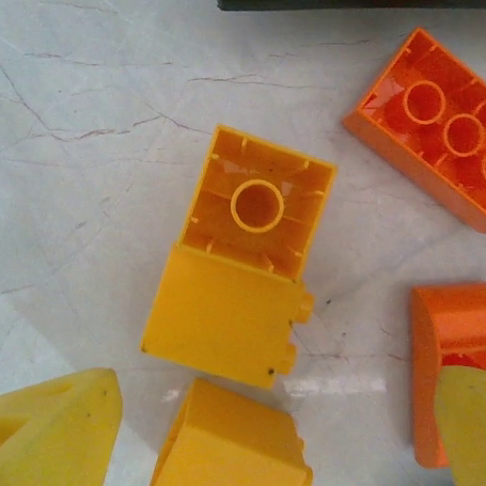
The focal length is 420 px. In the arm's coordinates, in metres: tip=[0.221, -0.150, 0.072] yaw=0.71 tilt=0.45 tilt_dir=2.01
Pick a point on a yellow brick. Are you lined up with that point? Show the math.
Yellow brick: pixel (228, 315)
Going straight down, the gripper lands at: (266, 358)
Gap right in the image ≈ -0.010 m
Gap up in the image ≈ 0.013 m
Image right, in the arm's axes = (cos(yaw), sin(yaw)) = (cos(0.71), sin(0.71)) = (0.758, 0.652)
Image up, in the arm's axes = (-sin(yaw), cos(yaw)) = (-0.652, 0.758)
Move = gap right × image right + gap up × image up = -0.010 × (0.758, 0.652) + 0.013 × (-0.652, 0.758) = (-0.016, 0.003) m
New position = tip + move = (0.221, -0.150) + (-0.016, 0.003) = (0.205, -0.147) m
Length of the move = √((-0.016)² + 0.003²) = 0.016 m
Lined up (within 0.02 m)? 0.016 < 0.02, so yes
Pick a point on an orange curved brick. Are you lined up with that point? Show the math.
Orange curved brick: pixel (469, 338)
Going straight down, the gripper lands at: (266, 358)
Gap right in the image ≈ 0.067 m
Gap up in the image ≈ -0.001 m
Image right, in the arm's axes = (cos(yaw), sin(yaw)) = (cos(0.71), sin(0.71)) = (0.758, 0.652)
Image up, in the arm's axes = (-sin(yaw), cos(yaw)) = (-0.652, 0.758)
Move = gap right × image right + gap up × image up = 0.067 × (0.758, 0.652) + (-0.001) × (-0.652, 0.758) = (0.051, 0.043) m
New position = tip + move = (0.221, -0.150) + (0.051, 0.043) = (0.272, -0.107) m
Length of the move = √(0.051² + 0.043²) = 0.067 m
Lined up (within 0.02 m)? 0.067 ≥ 0.02, so no
